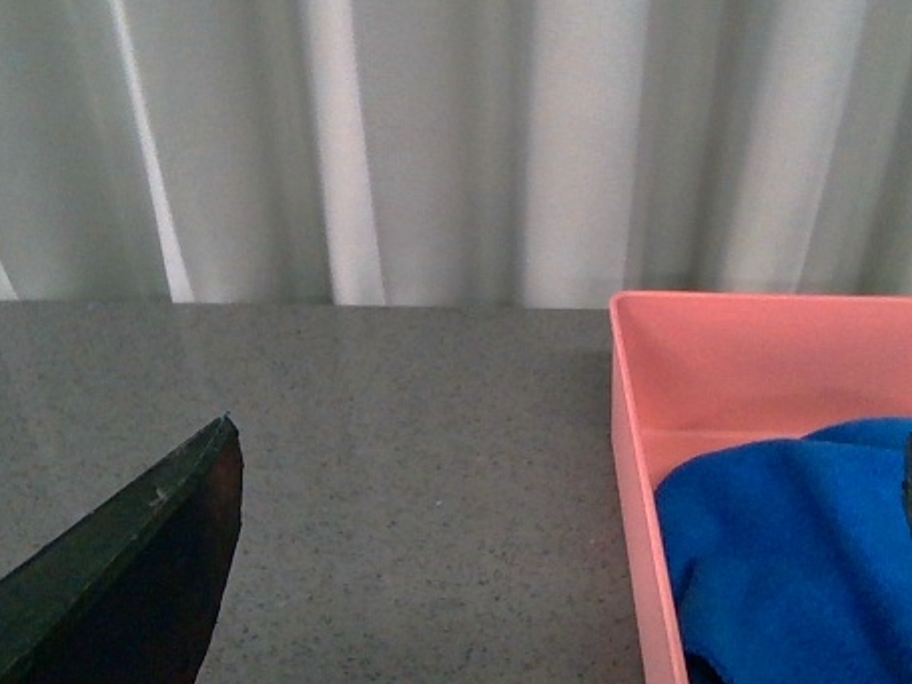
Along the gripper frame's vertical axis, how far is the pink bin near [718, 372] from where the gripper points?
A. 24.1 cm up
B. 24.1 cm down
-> B
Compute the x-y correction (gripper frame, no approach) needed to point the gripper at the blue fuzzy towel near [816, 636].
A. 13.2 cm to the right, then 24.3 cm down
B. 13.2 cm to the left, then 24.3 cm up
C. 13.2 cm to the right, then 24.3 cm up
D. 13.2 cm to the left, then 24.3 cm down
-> A
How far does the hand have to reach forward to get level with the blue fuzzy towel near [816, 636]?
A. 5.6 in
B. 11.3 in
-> A
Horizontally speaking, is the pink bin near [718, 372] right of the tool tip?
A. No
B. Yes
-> B
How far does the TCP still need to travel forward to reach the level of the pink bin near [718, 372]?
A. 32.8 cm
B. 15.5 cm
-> A
